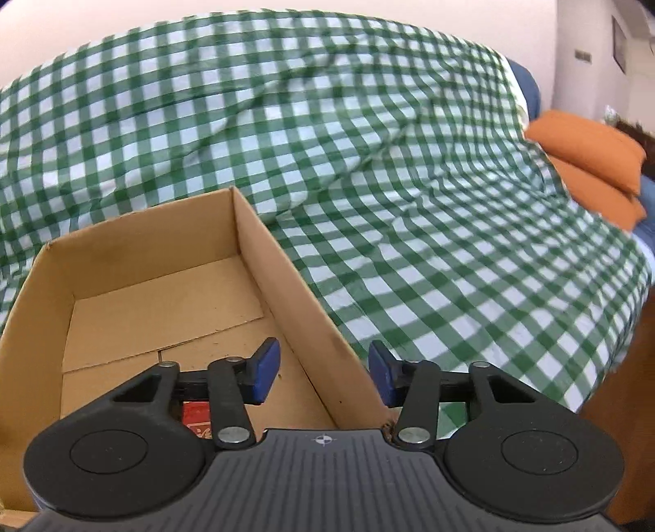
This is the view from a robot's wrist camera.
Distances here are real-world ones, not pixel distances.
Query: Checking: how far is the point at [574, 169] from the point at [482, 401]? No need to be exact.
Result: I'd say 1.05 m.
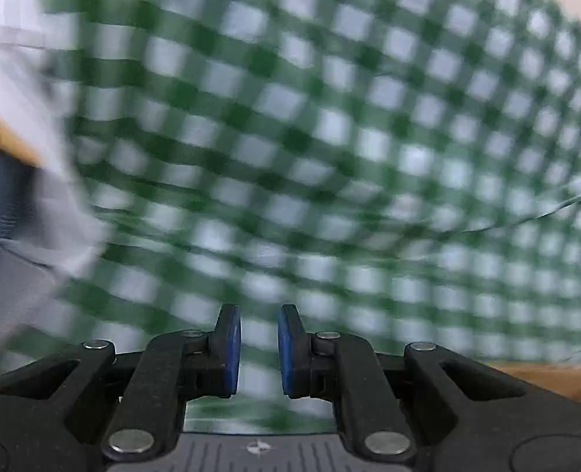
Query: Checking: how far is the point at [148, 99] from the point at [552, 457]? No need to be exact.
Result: I'd say 0.41 m.
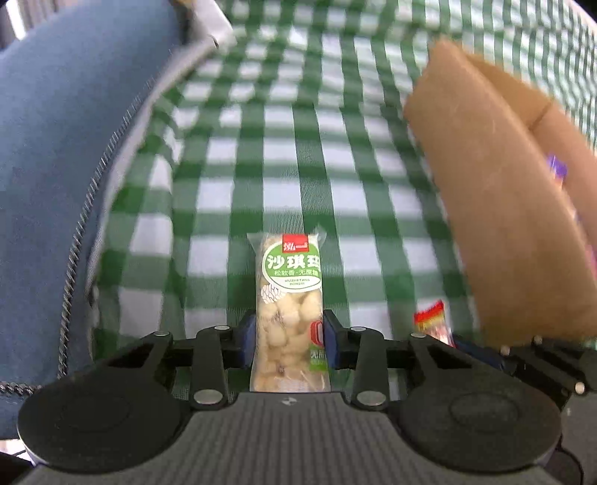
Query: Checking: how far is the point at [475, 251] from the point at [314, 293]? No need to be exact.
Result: I'd say 0.18 m.
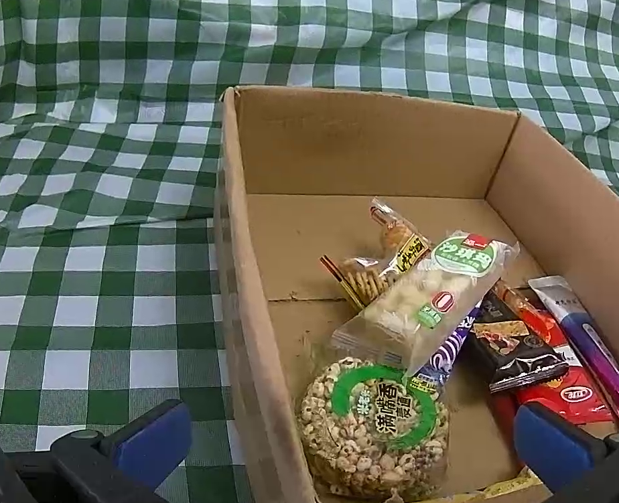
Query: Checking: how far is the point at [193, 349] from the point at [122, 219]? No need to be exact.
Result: I'd say 0.16 m.
